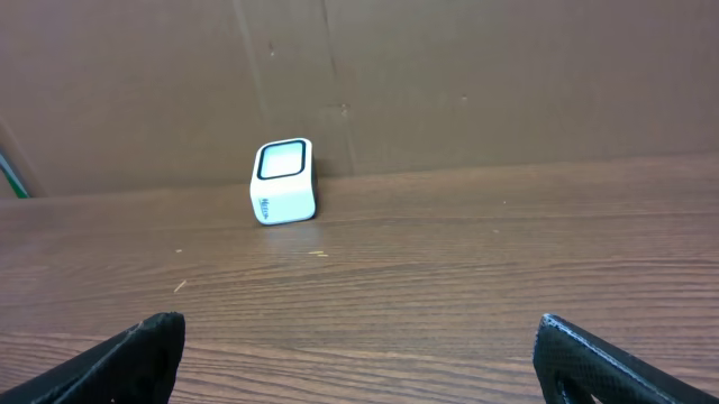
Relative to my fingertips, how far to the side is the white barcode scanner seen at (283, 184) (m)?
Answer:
left by 0.106 m
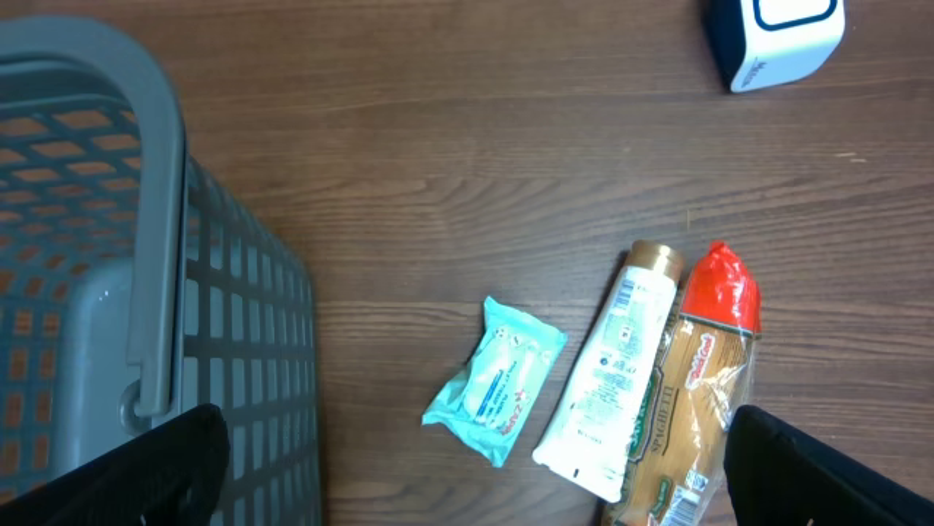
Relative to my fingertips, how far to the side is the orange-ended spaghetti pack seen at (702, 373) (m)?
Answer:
right by 0.186 m
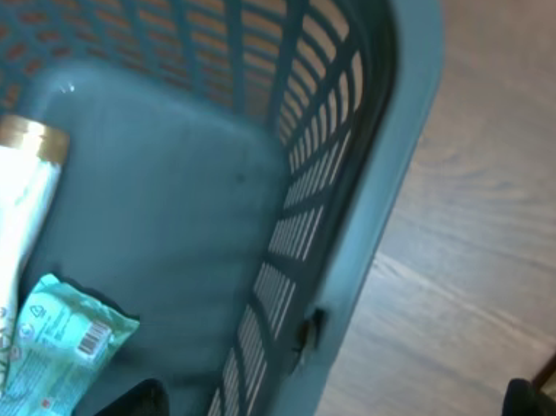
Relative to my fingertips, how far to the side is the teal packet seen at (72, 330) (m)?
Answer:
left by 0.202 m
